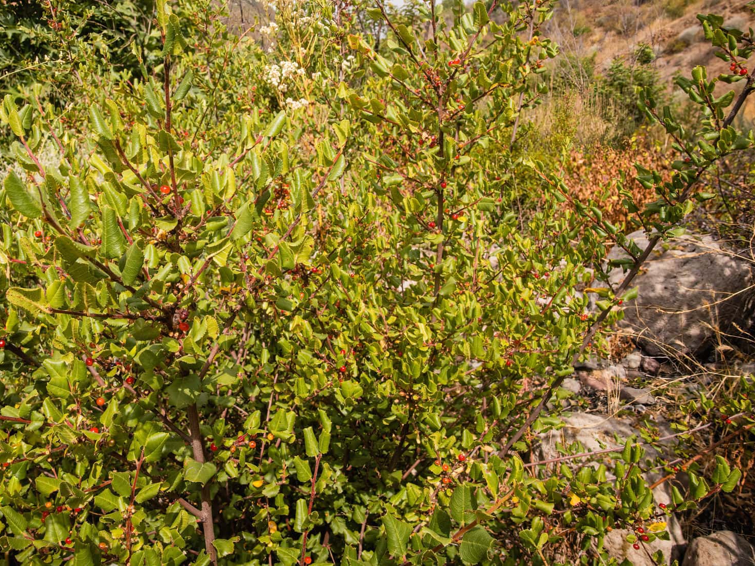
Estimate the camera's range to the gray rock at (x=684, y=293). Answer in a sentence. The camera is 3.09 metres from the gray rock at (x=684, y=293).
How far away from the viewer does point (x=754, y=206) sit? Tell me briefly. Depth: 2.86 metres.
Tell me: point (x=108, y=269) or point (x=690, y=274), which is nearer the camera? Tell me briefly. Should be point (x=108, y=269).
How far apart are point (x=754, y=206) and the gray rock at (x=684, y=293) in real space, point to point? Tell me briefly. roughly 0.55 metres
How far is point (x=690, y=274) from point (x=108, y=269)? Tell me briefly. Looks like 3.21 metres.
